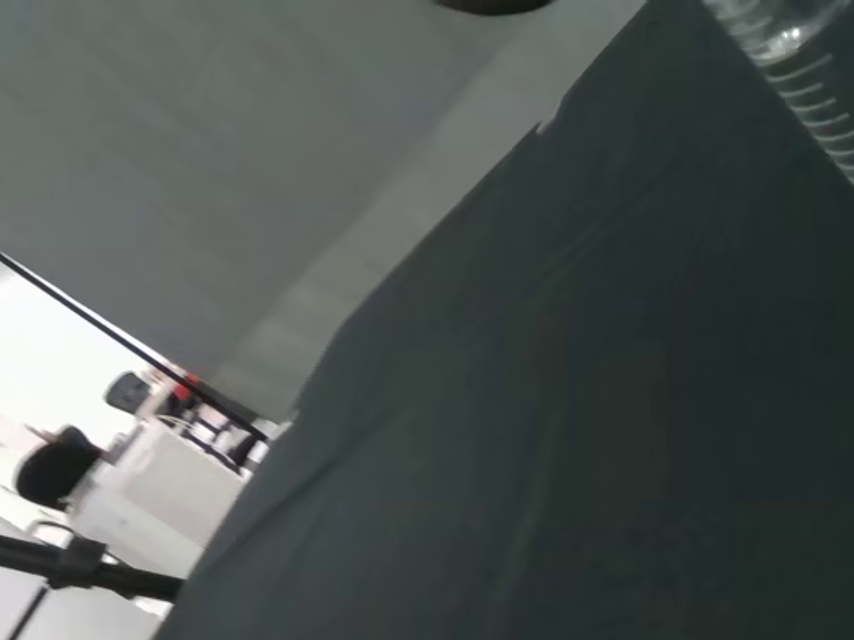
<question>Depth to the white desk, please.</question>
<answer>2710 mm.</answer>
